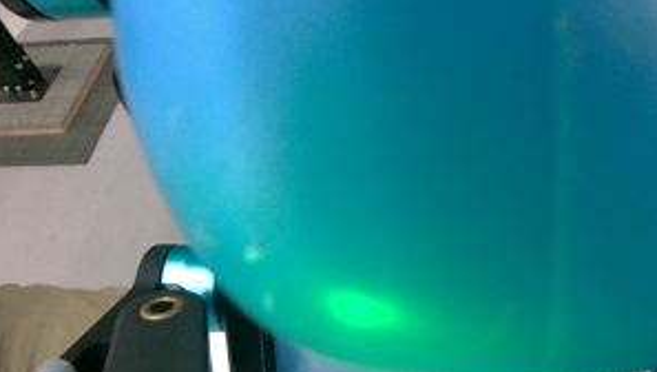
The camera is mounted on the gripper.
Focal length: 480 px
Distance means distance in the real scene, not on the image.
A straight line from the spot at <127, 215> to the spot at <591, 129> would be 1.4 m long.
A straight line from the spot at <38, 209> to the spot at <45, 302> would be 1.1 m long.
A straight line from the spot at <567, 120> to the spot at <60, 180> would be 1.6 m long.
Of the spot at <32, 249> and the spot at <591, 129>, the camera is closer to the spot at <591, 129>.
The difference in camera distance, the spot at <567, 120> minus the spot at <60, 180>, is -1.4 m.
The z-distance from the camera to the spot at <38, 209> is 1.4 m.
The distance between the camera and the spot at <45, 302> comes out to 0.4 m.
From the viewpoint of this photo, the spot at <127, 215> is 1.3 m away.
